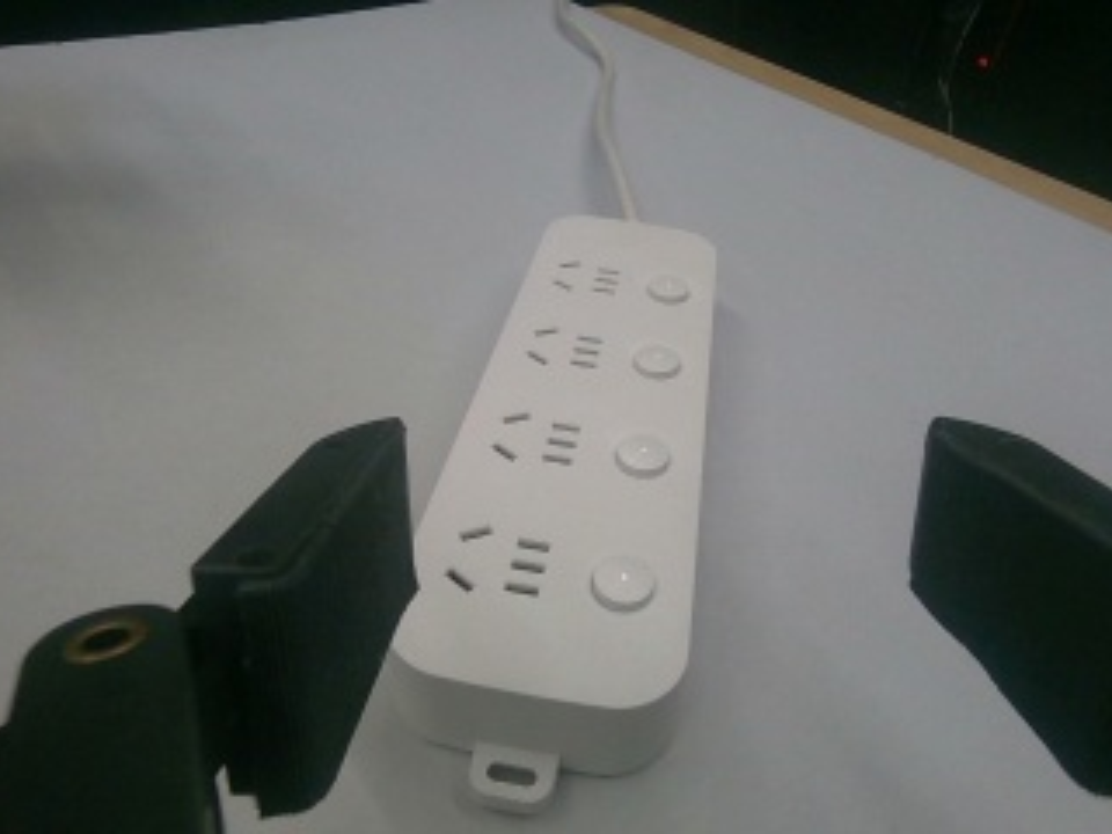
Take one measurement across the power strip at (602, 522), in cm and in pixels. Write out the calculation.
Real size ≈ 6.6 cm
Endpoints: (438, 486), (696, 543)
Size in pixels = √((696 − 438)² + (543 − 486)²) = 264 px
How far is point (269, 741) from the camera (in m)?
0.068
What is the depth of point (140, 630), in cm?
6.4
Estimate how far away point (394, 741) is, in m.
0.173
